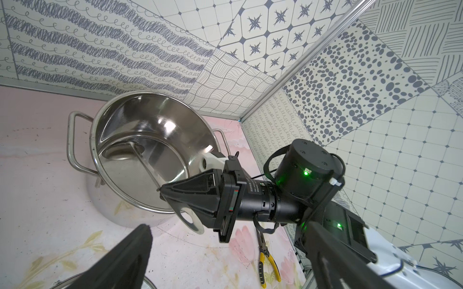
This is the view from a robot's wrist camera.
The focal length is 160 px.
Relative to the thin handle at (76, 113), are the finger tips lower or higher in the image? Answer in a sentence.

In the image, the finger tips appear lower than the thin handle at (76, 113).

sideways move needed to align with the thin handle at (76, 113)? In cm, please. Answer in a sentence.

To be in line with the thin handle at (76, 113), the fingertips should slide 24 centimetres left.

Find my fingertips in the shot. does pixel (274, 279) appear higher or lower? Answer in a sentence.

Pixel (274, 279) is lower in the shot.

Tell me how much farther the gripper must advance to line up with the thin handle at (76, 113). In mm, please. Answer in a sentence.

Along the tool axis, the thin handle at (76, 113) sits beyond the tool tip by 182 millimetres.

